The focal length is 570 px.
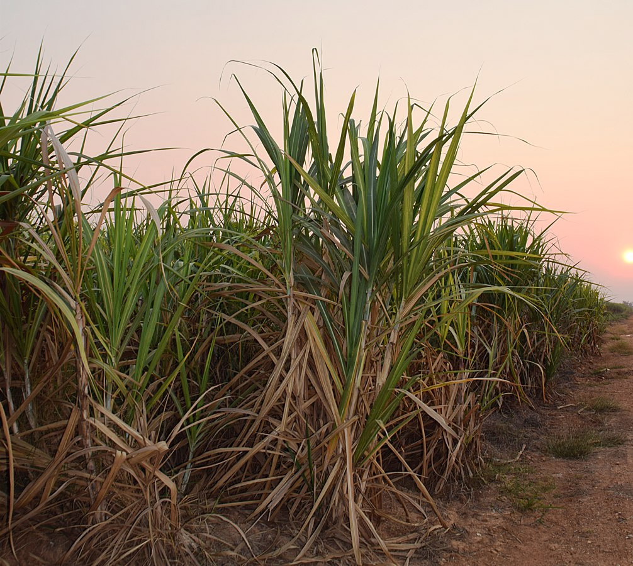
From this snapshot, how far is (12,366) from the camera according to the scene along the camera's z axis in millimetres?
1646

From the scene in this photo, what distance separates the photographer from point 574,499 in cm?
239

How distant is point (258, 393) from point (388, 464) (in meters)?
0.76

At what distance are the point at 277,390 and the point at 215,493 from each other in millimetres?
474

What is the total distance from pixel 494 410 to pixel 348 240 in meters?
2.12

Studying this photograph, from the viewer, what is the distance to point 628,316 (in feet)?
39.9

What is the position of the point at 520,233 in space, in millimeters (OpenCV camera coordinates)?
(1256, -309, 3525)

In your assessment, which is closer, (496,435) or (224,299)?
(224,299)

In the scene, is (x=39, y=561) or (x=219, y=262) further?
(x=219, y=262)

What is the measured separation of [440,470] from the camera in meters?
2.40

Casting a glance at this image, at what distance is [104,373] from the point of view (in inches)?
61.3

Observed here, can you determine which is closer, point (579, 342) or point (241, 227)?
point (241, 227)

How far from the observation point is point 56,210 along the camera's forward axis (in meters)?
1.58

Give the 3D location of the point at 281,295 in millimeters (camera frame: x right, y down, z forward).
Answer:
(-102, 38, 1673)

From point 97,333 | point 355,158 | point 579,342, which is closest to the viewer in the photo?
point 97,333

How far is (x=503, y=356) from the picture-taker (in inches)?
130

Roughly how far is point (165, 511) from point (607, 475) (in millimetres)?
2003

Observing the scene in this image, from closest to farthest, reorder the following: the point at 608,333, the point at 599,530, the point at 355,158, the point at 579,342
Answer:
the point at 355,158 → the point at 599,530 → the point at 579,342 → the point at 608,333

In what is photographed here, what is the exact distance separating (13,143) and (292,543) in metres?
1.35

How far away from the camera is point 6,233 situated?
4.55ft

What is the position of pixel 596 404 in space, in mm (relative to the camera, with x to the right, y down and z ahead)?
(1824, 788, 3719)

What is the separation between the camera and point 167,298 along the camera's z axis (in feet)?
6.46

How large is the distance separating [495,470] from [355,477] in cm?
114
